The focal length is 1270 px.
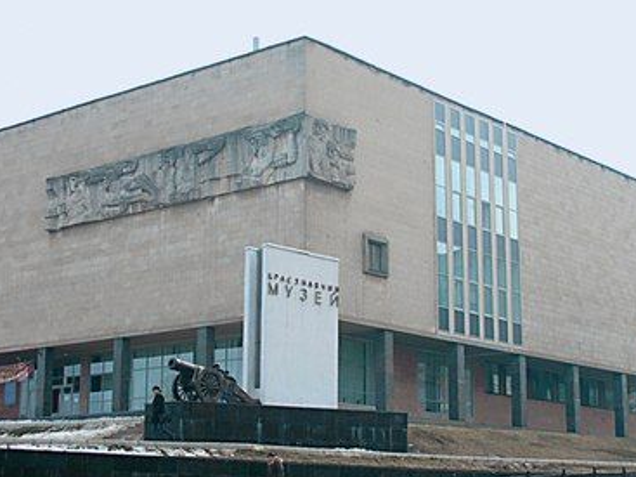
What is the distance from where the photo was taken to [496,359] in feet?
210

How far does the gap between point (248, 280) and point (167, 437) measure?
640 cm

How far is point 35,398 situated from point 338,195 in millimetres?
19412

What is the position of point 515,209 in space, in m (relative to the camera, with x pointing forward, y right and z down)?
(62.84, 9.81, -1.46)

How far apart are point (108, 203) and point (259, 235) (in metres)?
9.55

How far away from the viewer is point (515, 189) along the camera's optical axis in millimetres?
63074

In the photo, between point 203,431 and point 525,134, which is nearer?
point 203,431

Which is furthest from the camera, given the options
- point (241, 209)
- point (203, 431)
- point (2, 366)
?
point (2, 366)

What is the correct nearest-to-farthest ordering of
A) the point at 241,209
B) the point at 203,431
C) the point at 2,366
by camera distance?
the point at 203,431 < the point at 241,209 < the point at 2,366

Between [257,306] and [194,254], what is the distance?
644 inches

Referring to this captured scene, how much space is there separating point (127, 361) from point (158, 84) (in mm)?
12689

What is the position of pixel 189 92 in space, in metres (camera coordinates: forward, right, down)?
(56.54, -5.73, -6.51)

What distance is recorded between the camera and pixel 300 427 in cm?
3534

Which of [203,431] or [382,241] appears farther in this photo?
[382,241]

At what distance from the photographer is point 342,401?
178ft

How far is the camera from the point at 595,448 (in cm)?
4949

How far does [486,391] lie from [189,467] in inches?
1535

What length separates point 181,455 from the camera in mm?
27995

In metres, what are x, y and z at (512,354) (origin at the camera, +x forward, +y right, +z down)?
(62.05, 9.50, 5.68)

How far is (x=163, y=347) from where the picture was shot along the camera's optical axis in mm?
58543

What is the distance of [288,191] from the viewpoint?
2016 inches

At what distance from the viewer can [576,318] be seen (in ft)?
217
